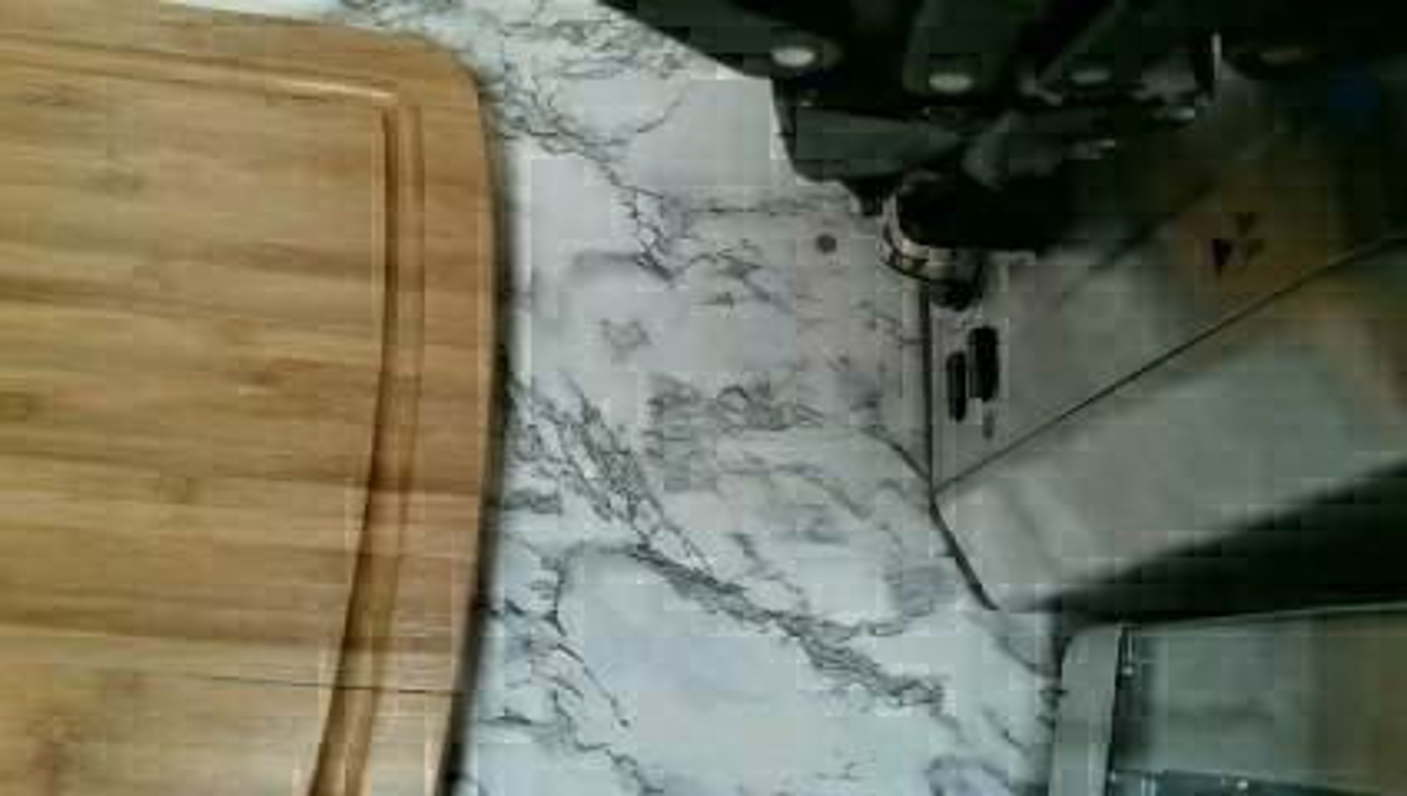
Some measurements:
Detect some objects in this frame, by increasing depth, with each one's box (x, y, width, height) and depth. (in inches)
1. clear glass container: [1108, 607, 299, 189]; 6.6 in
2. wooden cutting board: [0, 0, 494, 796]; 9.8 in

